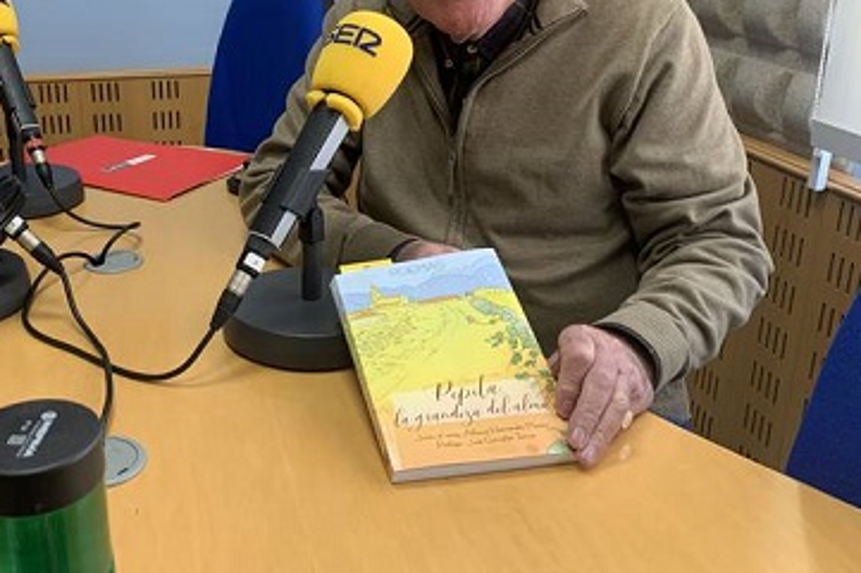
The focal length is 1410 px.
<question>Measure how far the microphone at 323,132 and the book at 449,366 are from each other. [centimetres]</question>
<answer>18 cm</answer>
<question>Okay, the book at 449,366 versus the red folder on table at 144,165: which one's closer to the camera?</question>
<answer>the book</answer>
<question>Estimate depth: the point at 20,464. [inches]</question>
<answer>23 in</answer>
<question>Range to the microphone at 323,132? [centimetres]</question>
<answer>98 cm</answer>
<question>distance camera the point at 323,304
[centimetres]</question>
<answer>110 cm</answer>
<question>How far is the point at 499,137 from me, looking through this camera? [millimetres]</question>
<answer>1249 mm</answer>
